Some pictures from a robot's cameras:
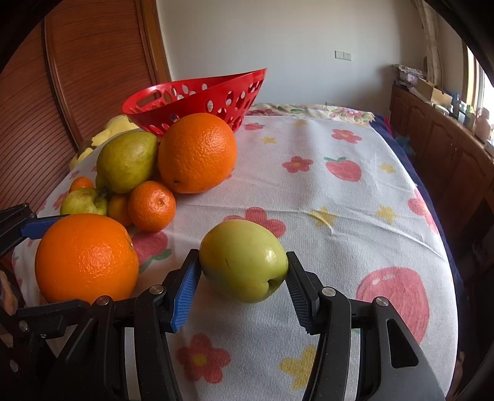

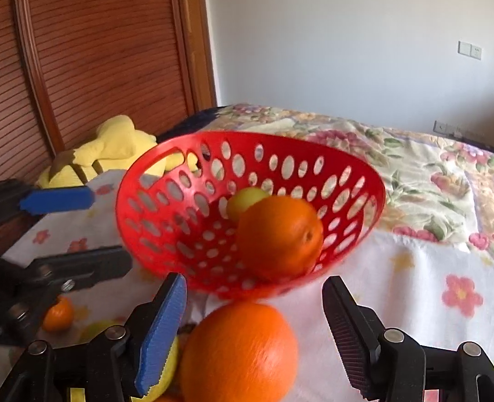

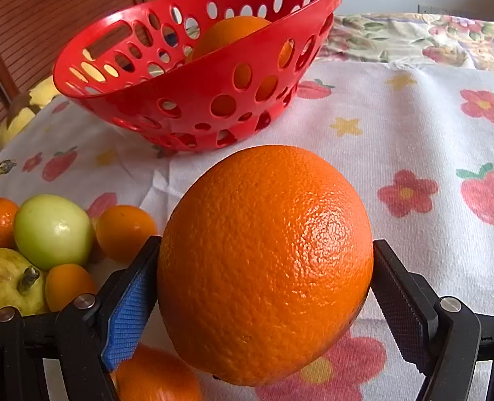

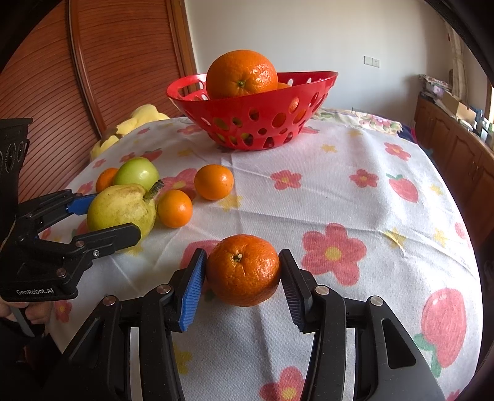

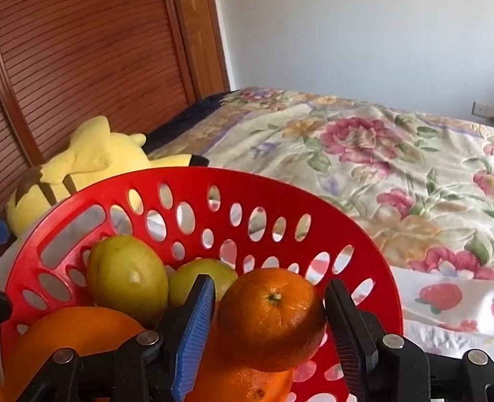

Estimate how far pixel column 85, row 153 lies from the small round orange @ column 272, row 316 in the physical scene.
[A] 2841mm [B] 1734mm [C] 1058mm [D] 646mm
D
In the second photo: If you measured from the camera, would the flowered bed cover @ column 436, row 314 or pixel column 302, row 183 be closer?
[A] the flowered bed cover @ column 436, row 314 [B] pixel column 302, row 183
A
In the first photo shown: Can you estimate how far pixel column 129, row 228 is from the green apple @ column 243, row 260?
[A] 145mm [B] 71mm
A
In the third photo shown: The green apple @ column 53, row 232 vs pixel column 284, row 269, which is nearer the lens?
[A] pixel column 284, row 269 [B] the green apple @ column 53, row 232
A
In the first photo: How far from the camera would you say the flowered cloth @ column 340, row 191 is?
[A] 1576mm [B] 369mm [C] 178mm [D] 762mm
C
